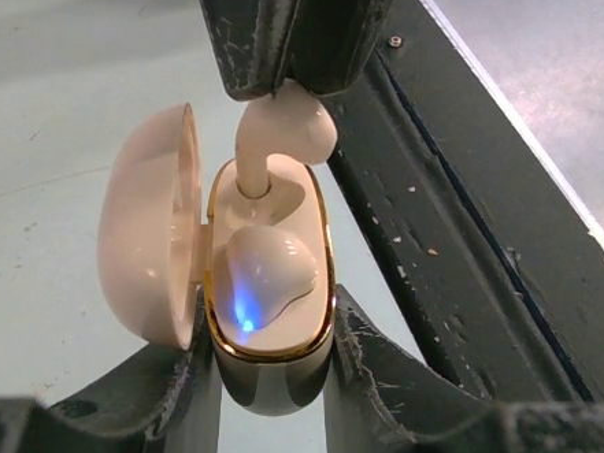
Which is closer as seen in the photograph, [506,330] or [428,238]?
[506,330]

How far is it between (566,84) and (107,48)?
0.331m

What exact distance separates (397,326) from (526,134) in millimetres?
169

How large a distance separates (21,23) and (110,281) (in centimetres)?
42.3

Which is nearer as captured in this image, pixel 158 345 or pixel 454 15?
pixel 158 345

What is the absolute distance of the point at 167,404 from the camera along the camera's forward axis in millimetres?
77

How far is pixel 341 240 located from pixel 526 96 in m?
0.180

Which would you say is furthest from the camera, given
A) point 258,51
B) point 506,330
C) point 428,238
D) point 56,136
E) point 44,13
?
point 44,13

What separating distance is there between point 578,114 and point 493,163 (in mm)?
83

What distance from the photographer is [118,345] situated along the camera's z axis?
304 mm

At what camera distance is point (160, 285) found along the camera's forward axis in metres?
0.087

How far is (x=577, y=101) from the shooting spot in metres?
0.414

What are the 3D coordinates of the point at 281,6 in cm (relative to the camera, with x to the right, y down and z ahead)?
(-0.3, -3.2, 8.5)

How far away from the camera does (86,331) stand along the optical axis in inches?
12.09

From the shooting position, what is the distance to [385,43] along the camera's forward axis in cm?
43.5

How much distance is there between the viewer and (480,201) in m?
0.359

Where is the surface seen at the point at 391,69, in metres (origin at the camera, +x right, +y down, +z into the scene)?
(0.063, -0.112, 0.421)

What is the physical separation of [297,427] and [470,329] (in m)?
0.106

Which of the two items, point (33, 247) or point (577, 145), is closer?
point (33, 247)

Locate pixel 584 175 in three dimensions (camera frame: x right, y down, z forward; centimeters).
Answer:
(17.9, -3.2, 37.8)

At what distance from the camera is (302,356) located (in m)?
0.096

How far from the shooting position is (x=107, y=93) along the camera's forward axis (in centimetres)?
40.0

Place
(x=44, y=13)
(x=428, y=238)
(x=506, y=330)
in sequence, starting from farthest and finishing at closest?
(x=44, y=13)
(x=428, y=238)
(x=506, y=330)
